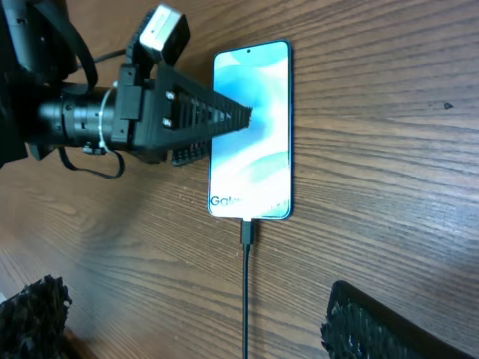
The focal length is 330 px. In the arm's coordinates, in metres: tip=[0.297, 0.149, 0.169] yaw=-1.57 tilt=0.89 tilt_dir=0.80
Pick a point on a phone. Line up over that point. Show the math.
Phone: pixel (250, 151)
Going straight down, the gripper lands at: (369, 255)
Offset right in the picture ≈ -0.094 m
Offset up in the picture ≈ 0.089 m
Picture right, in the arm's axes = (cos(yaw), sin(yaw)) = (cos(-1.57), sin(-1.57)) = (0.001, -1.000)
Picture up, in the arm's axes = (-sin(yaw), cos(yaw)) = (1.000, 0.001)
Move = offset right · picture right + offset up · picture up = -0.094 · (0.001, -1.000) + 0.089 · (1.000, 0.001) = (0.089, 0.094) m
Target = tip + move = (0.297, 0.149) + (0.089, 0.094) = (0.386, 0.243) m
Length of the move = √(0.089² + 0.094²) = 0.129 m
Lined up already (within 0.02 m)? 0.129 ≥ 0.02, so no
